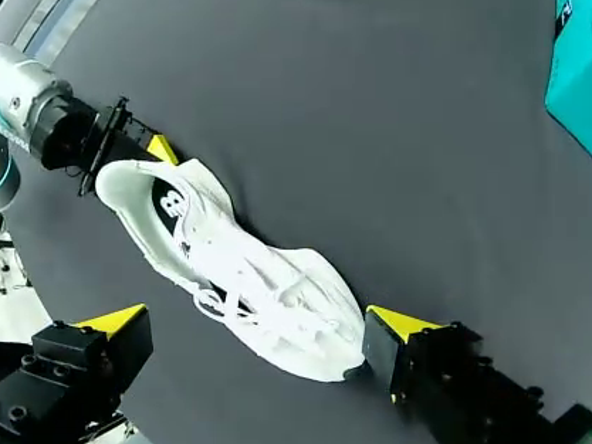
<question>Please tell me the depth of the point at (171, 396) as seen from the camera. Report lengths in mm. Format: JSON</question>
<answer>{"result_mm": 321}</answer>
<question>Need to know how much deeper the point at (171, 135) is than the point at (331, 402). Report lengths in mm. Format: JSON</question>
<answer>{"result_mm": 65}</answer>
<question>Looking at this photo, what's the depth of the point at (139, 139)? Report lengths in mm. Format: JSON</question>
<answer>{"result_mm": 287}</answer>
<question>Say how far the point at (352, 395) is from the point at (354, 426). Report lengths in mm. Format: JSON</question>
<answer>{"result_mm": 44}</answer>
<question>i need the depth for the point at (354, 426)
Report lengths in mm. Format: JSON</question>
<answer>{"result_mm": 272}</answer>
<question>How far is the point at (171, 396) away from the point at (139, 139)? Report lengths in mm. Format: JSON</question>
<answer>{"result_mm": 329}</answer>
